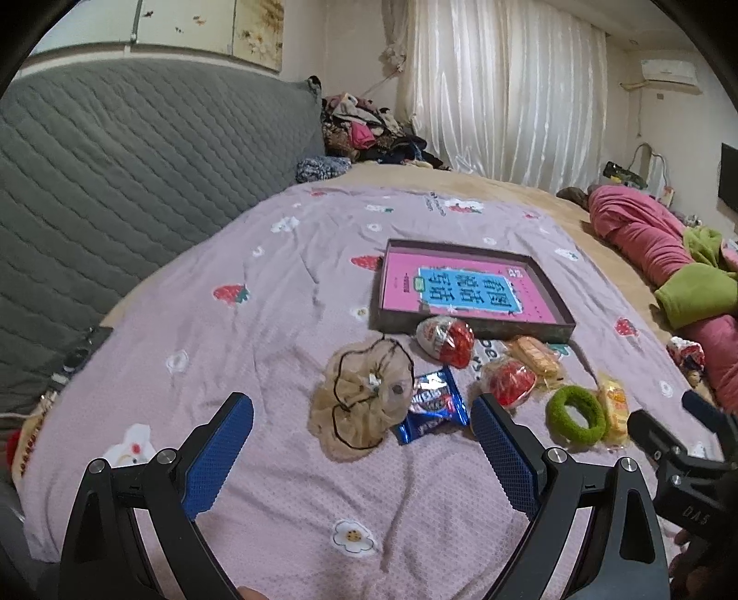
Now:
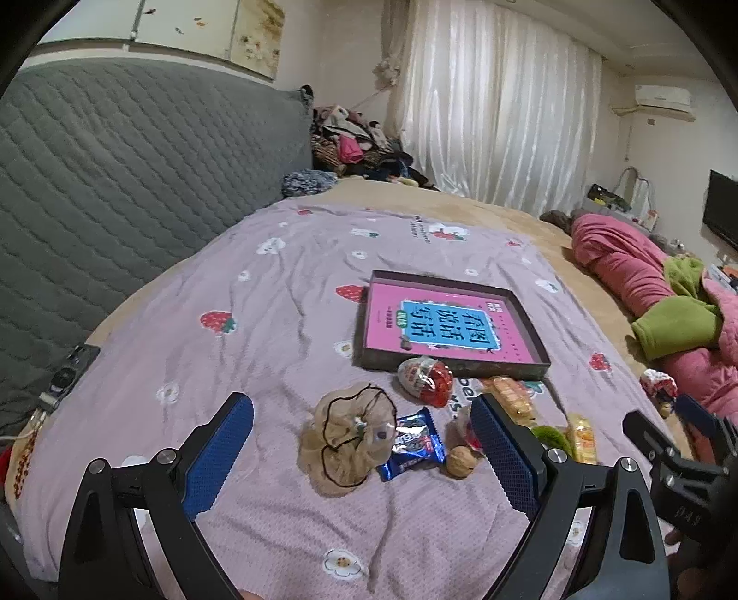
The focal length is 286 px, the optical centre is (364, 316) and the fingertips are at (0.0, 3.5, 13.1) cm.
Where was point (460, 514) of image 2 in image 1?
[486, 480]
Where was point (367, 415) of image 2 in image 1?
[382, 370]
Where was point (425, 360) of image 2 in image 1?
[444, 318]
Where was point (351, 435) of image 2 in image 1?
[365, 394]
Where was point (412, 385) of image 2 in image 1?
[431, 344]
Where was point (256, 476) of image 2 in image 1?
[262, 440]
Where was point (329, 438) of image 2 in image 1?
[341, 396]
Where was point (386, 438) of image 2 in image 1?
[403, 394]
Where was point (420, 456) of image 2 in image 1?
[441, 417]
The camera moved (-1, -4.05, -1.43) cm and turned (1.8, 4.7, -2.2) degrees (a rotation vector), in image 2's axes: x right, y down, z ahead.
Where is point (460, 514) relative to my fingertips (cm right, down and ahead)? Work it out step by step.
In image 1: (486, 480)
Lens distortion: too large to triangulate
Depth ≈ 21.8 cm
Right of the camera ≈ 9.3 cm
Down from the camera ≈ 19.3 cm
From the fingertips = (right, down, depth) - fingertips = (9.3, 19.3, 21.8) - (0.0, 3.5, 13.1) = (9.3, 15.8, 8.7) cm
Would closing now pinch that exact spot? no
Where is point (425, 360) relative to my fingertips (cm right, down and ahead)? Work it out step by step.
In image 1: (444, 318)
Lens distortion: small
Without the rotation = (444, 318) rotated by (-1.8, -4.7, 2.2) degrees = (419, 329)
Parallax in y = 329 - 360 = -31 px
Pixels from centre = 329 - 316 = 13 px
Depth = (focal length × move down - pixels from centre × move ahead) / parallax = (286 × (-4.05) - 13 × (-1.43)) / (-31) = (-1158.3 - (-18.59)) / (-31) = -1139.71 / (-31) = 36.8 cm
Right of the camera ≈ 8.1 cm
Down from the camera ≈ 5.8 cm
From the fingertips = (right, down, depth) - fingertips = (8.1, 5.8, 36.8) - (0.0, 3.5, 13.1) = (8.1, 2.3, 23.7) cm
Would closing now pinch that exact spot? no
